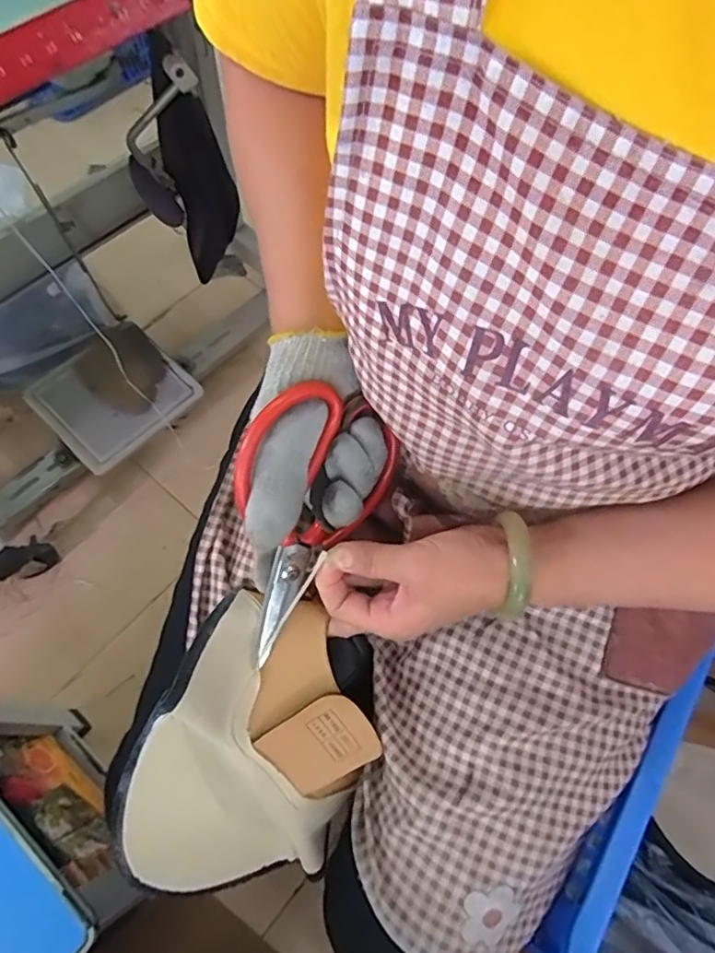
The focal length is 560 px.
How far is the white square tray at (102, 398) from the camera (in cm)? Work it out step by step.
Edges: (61, 442), (172, 359)
Actual span ~ 26.5 cm
Span in pixels = sqrt((172 - 61)**2 + (442 - 359)**2) = 139 px
Depth = focal length * actual span / span in pixels = 560 * 26.5 / 139 = 106.8 cm
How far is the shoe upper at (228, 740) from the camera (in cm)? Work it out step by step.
Edges: (243, 587), (243, 881)
Actual span ~ 20.6 cm
Span in pixels = 881 - 587 = 294 px
Depth = focal length * actual span / span in pixels = 560 * 20.6 / 294 = 39.2 cm
